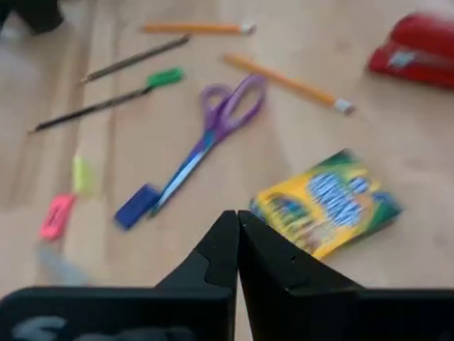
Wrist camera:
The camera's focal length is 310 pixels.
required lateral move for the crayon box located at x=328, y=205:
Right.
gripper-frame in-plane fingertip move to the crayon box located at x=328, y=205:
Right 3.6 in / down 2.6 in.
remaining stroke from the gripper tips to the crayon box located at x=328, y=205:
5.4 in.
